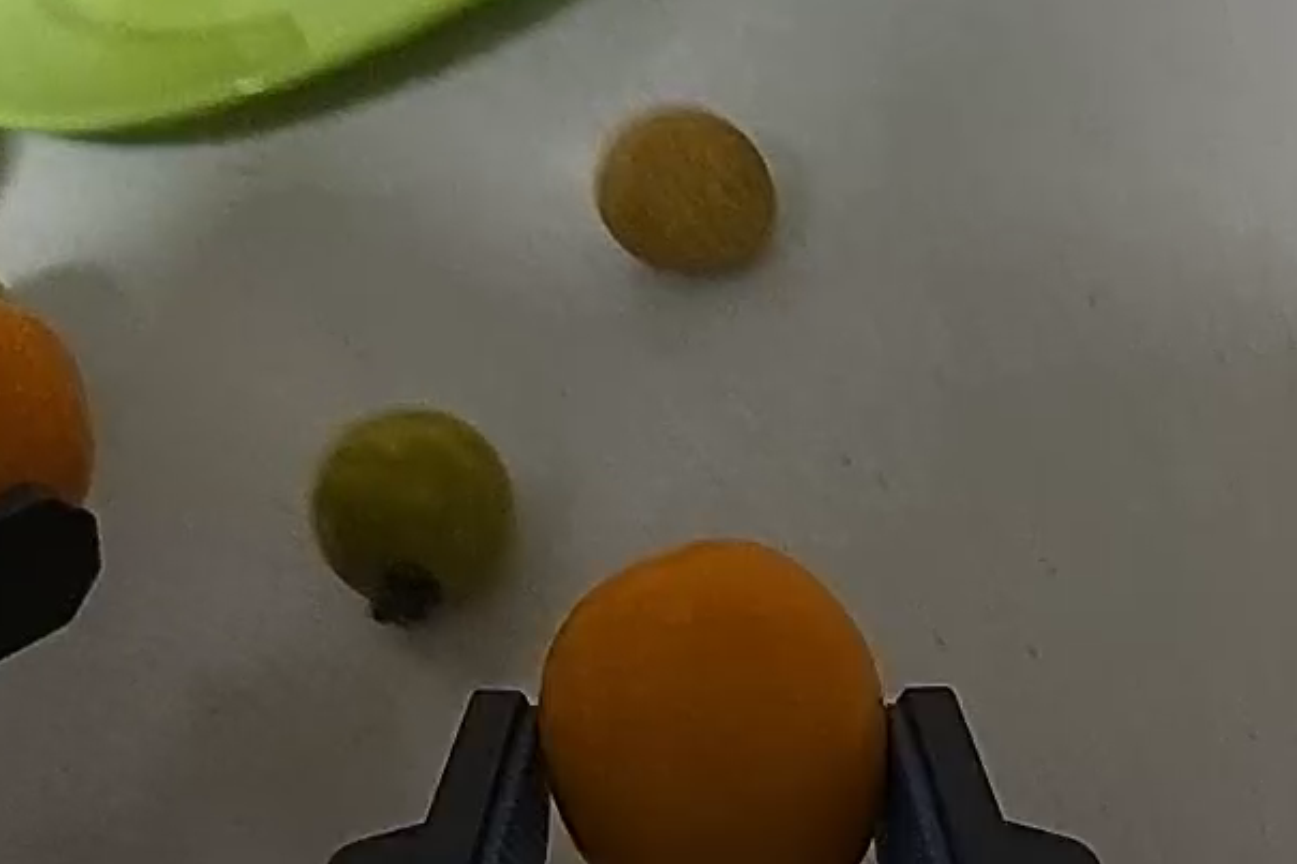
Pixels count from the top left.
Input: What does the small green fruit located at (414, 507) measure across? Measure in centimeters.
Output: 2.9 centimeters
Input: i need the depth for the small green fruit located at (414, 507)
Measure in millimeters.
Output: 172 millimeters
